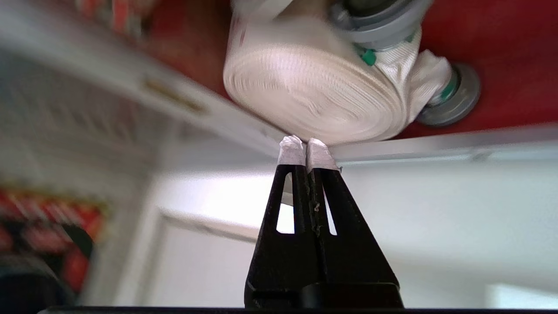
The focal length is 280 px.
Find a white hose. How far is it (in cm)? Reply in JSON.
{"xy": [299, 79], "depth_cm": 33.0}
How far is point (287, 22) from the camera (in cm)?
32.2
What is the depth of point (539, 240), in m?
0.31
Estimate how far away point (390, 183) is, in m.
0.45
